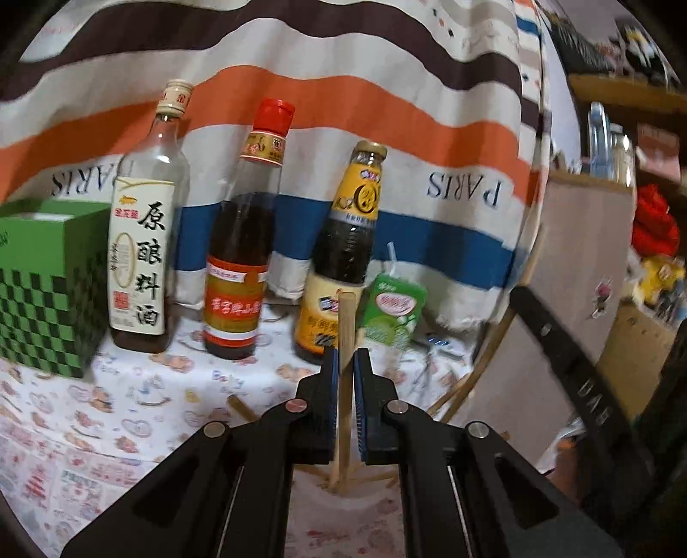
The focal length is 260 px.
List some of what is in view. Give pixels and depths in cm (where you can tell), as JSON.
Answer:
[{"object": "wooden chopstick", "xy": [346, 318]}, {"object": "green drink carton", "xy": [395, 313], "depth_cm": 31.1}, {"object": "green checked box", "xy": [43, 292]}]

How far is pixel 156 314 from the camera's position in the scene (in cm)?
19.7

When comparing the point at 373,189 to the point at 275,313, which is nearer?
the point at 373,189

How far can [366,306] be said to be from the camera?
327 millimetres

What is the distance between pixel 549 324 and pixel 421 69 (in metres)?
0.32

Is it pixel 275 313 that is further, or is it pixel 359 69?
pixel 275 313

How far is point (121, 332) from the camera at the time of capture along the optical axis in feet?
0.61

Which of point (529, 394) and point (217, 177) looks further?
point (529, 394)

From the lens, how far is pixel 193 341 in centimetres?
24.8

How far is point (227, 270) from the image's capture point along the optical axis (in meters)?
0.22

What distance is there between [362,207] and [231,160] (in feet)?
0.44

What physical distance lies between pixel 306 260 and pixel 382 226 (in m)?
0.11

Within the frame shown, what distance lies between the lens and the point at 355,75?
208mm

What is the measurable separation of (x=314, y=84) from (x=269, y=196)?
0.462 ft

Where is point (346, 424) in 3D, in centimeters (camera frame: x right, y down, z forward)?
(0.2, 6.9, 12.0)

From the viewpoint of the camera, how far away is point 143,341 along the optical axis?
198 mm

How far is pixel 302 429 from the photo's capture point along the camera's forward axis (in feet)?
0.24

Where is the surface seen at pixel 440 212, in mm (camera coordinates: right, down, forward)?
(132, -99, 329)
